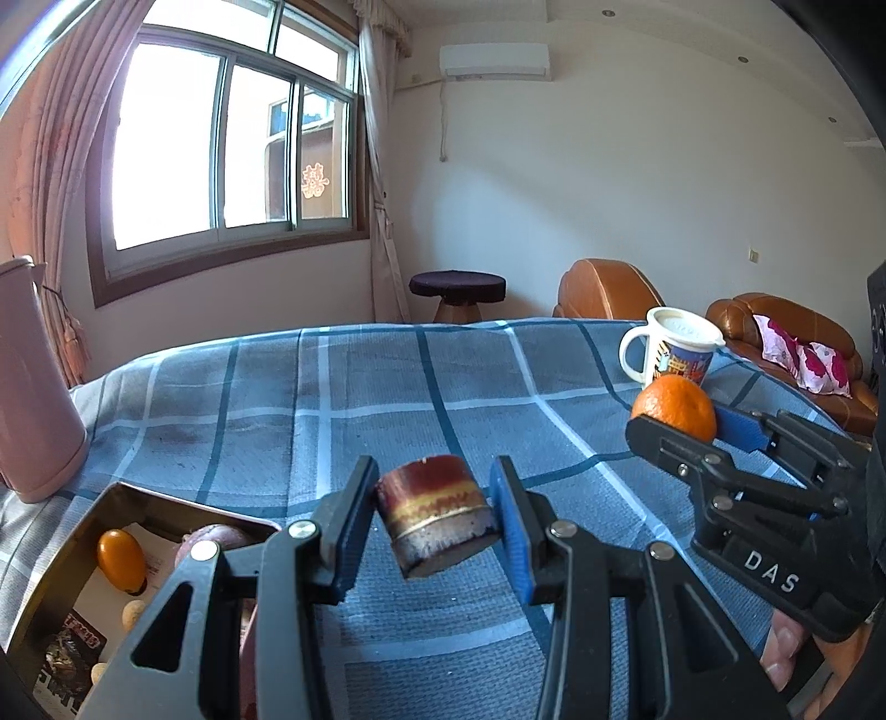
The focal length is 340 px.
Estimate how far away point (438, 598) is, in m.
0.150
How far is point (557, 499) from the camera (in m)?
0.214
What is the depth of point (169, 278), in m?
0.861
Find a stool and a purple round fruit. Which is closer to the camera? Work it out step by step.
Stool: pixel (457, 294), depth ≈ 193.5 cm
Purple round fruit: pixel (217, 535), depth ≈ 12.3 cm
Depths: 12.3 < 193.5
Closer to the camera: purple round fruit
